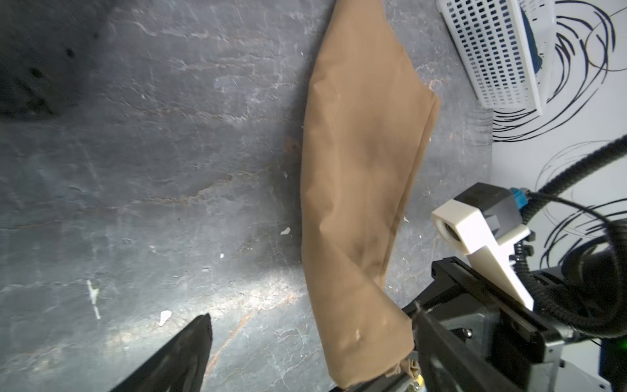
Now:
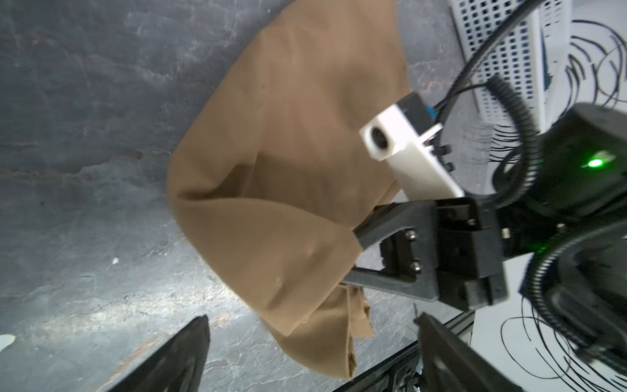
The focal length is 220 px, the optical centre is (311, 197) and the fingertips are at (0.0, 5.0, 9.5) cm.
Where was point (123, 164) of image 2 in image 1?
[221, 185]
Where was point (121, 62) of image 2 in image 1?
[215, 113]
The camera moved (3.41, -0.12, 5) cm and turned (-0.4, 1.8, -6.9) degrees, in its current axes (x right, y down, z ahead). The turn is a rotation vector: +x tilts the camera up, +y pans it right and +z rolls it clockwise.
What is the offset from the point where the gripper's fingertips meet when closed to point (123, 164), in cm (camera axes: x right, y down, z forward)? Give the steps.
Same point in image 1: (221, 185)
Lens distortion: small
Corrected for the turn = (221, 185) rotated by (0.4, -1.8, 6.9) degrees = (215, 172)
Shift in x = 215 - 123 = 92 px
Pixels from centre = 215 - 311 = -96 px
Depth = (focal length * move right - pixels from centre * move ahead) / shift = (220 * 3.41 - (-96) * 5) / 92 = (750.2 - (-480)) / 92 = 1230.2 / 92 = 13.4 cm
Right of the camera = (x - centre x) * depth / focal length = (123 - 311) * 13.4 / 220 = -11.5 cm
Down from the camera = (y - centre y) * depth / focal length = (164 - 197) * 13.4 / 220 = -2.0 cm
Offset = (right, down, depth) - fingertips = (-11.5, -2.0, 13.4) - (0.0, 5.0, 9.5) = (-11.5, -7.0, 3.9) cm
Would closing now pinch that exact spot? no
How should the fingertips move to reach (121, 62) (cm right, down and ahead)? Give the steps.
Same point in image 1: (215, 113)
Lens distortion: small
Corrected for the turn = (215, 113) rotated by (0.4, -1.8, 6.9) degrees = (218, 99)
Shift in x = 218 - 121 = 97 px
Pixels from centre = 218 - 311 = -93 px
Depth = (focal length * move right - pixels from centre * move ahead) / shift = (220 * 3.41 - (-93) * 5) / 97 = (750.2 - (-465)) / 97 = 1215.2 / 97 = 12.5 cm
Right of the camera ~ -10.8 cm
Down from the camera ~ -7.2 cm
Offset = (right, down, depth) - fingertips = (-10.8, -7.2, 12.5) - (0.0, 5.0, 9.5) = (-10.8, -12.2, 3.0) cm
Would closing now pinch that exact spot? no
